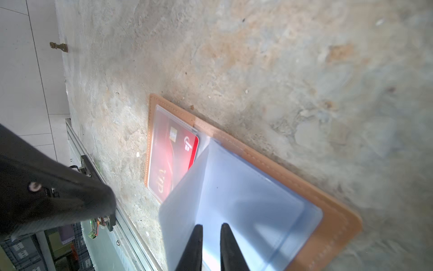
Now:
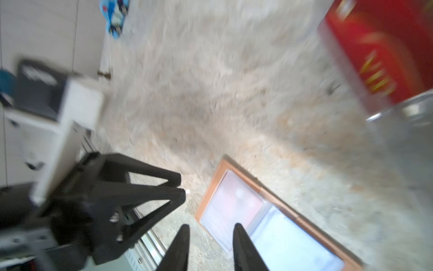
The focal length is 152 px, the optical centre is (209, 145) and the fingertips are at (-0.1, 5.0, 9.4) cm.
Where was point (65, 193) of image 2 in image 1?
out of view
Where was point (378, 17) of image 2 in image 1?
out of view
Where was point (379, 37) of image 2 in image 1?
out of view
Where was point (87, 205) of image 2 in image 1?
out of view
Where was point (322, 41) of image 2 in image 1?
out of view
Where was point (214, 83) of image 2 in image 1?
out of view
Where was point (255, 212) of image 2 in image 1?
[193, 157]
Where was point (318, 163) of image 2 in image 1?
[265, 37]
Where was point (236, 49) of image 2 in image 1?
out of view
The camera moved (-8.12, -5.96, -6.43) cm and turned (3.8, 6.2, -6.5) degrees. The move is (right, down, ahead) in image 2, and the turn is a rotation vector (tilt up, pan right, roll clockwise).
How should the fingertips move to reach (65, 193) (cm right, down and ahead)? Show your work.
Match in image 1: out of view, so can't triangulate
Depth by eye ≈ 11.0 cm
Right of the camera ≈ -10.4 cm
Down from the camera ≈ 3.2 cm
Offset = (right, down, depth) - fingertips = (-10.4, 3.2, 11.0) - (-0.1, 5.0, 9.4) = (-10.3, -1.8, 1.6) cm
If I closed now, would that point be between the fingertips? no
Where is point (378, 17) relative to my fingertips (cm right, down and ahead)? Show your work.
Match in image 1: out of view, so can't triangulate
Depth by eye ≈ 9.7 cm
Right of the camera ≈ 10.8 cm
Down from the camera ≈ -7.7 cm
Offset = (right, down, depth) - fingertips = (10.8, -7.7, 9.7) - (-0.1, 5.0, 9.4) = (10.9, -12.7, 0.3) cm
If I closed now, would that point be between the fingertips? no
